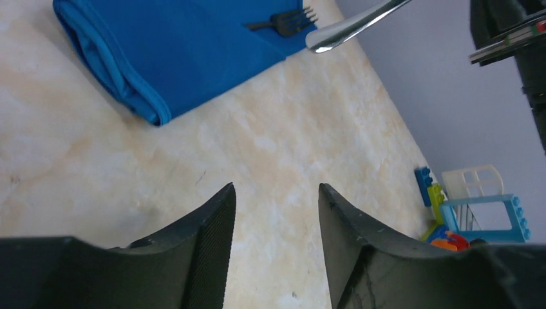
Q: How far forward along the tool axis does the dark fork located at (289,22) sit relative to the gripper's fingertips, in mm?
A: Roughly 223 mm.
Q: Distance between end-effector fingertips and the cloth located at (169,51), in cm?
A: I'd put it at 12.0 cm.
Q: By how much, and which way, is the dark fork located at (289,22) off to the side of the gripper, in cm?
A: Approximately 1.2 cm right.
